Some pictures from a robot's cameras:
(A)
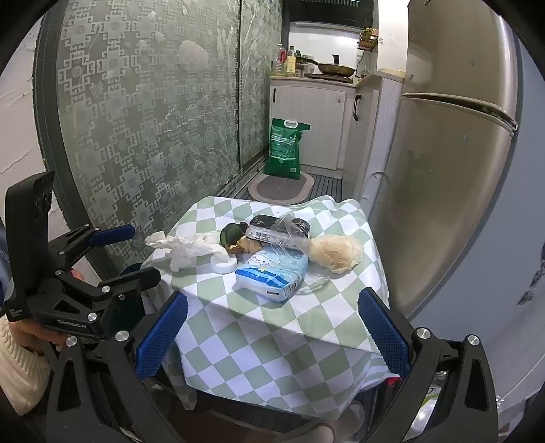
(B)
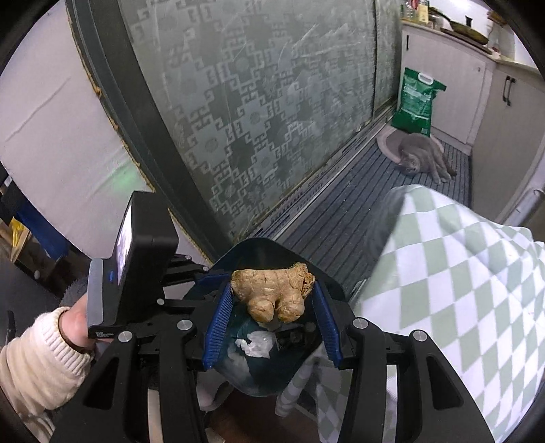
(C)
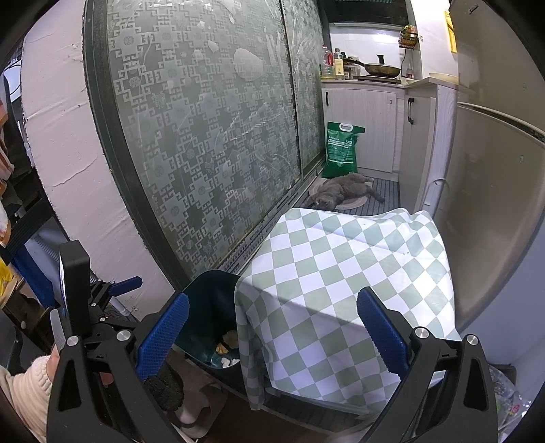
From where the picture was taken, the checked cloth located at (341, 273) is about 10.2 inches away.
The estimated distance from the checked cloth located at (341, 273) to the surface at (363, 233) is 3.4 inches.
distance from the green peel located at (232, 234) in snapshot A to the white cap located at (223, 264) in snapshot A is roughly 1.8 inches
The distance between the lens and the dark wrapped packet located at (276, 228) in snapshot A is 9.5 inches.
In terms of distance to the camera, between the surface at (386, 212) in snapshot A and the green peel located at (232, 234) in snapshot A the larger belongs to the surface at (386, 212) in snapshot A.
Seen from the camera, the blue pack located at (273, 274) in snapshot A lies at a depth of 7.7 inches.
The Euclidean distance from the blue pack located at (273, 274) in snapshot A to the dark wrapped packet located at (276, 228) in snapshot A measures 2.5 inches.
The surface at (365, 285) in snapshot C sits 9.2 inches from the camera.
